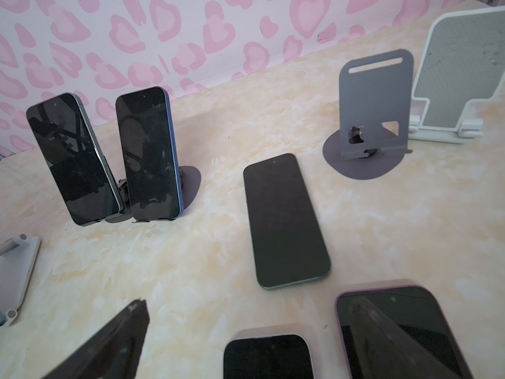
After a vertical cut through the gripper's center, which piece, left or right, should I keep to get rid of the blue-edged phone at [142, 107]?

Right

If a hand at the photo's centre retreats from the purple-edged phone at [399, 340], does it go left or right?

Left

To tow the purple-edged phone at [399, 340] further from the centre of the photo, which side of it should the rope be tied to, left or right?

Right

If an editor dragged the two together until they overlapped, respecting occlusion by depth, which of the purple-edged phone at [399, 340] or the blue-edged phone at [142, 107] would stay fully visible?

The purple-edged phone

